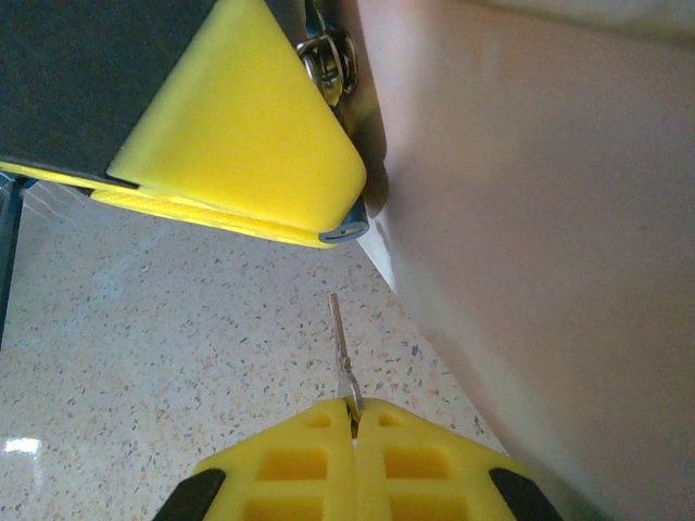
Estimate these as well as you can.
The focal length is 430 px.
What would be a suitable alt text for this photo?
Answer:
A yellow gripper holding a slim metal piece over a speckled floor.
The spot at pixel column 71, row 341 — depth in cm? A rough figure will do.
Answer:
30
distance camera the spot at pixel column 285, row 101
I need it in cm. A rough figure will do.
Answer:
7
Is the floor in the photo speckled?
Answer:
Yes, it is speckled.
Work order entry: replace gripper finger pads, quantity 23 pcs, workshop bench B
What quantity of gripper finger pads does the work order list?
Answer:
23 pcs
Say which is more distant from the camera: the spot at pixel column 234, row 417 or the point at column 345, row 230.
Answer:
spot at pixel column 234, row 417
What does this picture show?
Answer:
Yellow gripper fingers hold a thin, key-like metal piece above a speckled floor, near a yellow and black object with a shiny metal fitting beside a pale surface.
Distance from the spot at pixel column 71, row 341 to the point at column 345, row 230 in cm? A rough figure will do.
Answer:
29
